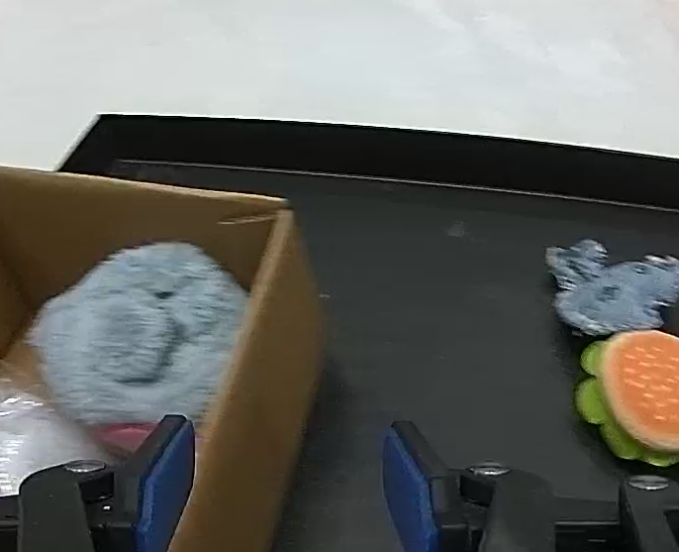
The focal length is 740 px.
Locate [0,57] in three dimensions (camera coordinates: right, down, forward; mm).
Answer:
(-286, -185, 559)

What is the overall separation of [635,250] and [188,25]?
0.385 meters

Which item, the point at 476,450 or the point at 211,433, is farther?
the point at 476,450

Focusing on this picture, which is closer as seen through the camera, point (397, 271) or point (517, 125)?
point (397, 271)

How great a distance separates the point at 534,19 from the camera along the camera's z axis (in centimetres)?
50.9

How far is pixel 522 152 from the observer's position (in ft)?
1.206

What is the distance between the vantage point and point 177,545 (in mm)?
180

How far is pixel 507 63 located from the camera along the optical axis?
474 millimetres

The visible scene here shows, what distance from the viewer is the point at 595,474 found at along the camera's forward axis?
11.13 inches

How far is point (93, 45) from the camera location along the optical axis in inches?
21.65

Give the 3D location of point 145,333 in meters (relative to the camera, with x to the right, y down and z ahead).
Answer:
(-0.069, 0.021, 0.255)

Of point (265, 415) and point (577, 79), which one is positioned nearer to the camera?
point (265, 415)

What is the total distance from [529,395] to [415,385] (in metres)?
0.050

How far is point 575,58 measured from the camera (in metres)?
0.472

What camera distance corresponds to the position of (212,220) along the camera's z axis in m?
0.270

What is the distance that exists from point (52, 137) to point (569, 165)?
0.335 meters

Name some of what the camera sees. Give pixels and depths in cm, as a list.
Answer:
- plush orange-and-green hamburger toy (653,401): 27.1 cm
- flat grey-blue fabric toy (619,284): 31.1 cm
- shallow black rectangular tray (465,238): 36.8 cm

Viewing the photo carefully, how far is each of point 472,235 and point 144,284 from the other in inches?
6.95
